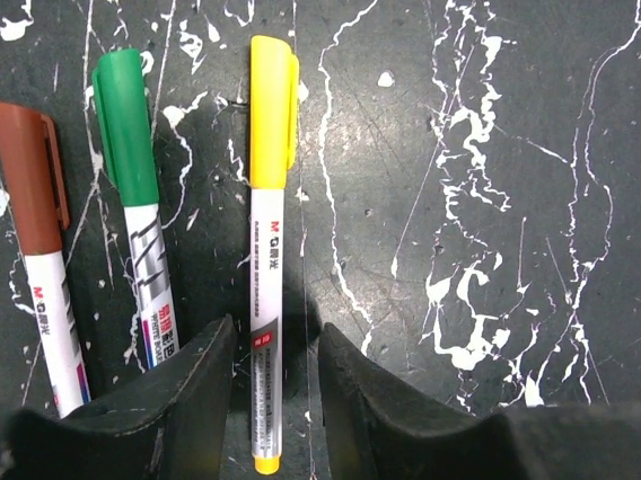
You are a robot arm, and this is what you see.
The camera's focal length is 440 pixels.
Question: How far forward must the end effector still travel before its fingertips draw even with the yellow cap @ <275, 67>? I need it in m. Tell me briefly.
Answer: Approx. 0.040 meters.

